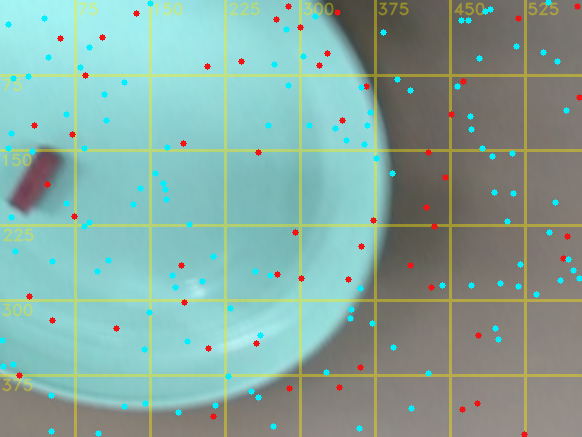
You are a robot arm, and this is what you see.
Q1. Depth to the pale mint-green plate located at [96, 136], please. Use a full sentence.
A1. Along the camera's viewing axis, the pale mint-green plate located at [96, 136] is 29.8 cm out.

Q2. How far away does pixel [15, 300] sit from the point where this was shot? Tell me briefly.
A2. The image puts pixel [15, 300] at a depth of 32.9 cm.

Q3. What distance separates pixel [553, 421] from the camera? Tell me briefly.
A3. Pixel [553, 421] lies at roughly 34.6 cm from the camera.

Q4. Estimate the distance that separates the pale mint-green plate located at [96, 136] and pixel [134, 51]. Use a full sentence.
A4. Going straight from the pale mint-green plate located at [96, 136] to pixel [134, 51] covers 3.5 cm.

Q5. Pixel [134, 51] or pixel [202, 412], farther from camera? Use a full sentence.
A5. Out of pixel [134, 51] and pixel [202, 412], the one further from the camera is pixel [202, 412].

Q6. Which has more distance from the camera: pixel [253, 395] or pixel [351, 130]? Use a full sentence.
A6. Depth comparison of pixel [351, 130] and pixel [253, 395]: the farther is pixel [253, 395].

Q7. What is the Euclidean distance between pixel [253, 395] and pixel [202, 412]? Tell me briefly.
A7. Straight-line distance, pixel [253, 395] to pixel [202, 412]: 2.6 cm.

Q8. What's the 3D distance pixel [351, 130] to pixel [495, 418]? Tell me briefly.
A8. The distance separating pixel [351, 130] and pixel [495, 418] is roughly 15.3 cm.

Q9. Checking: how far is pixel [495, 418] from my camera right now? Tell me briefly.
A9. The distance between the lens and pixel [495, 418] is 34.8 cm.

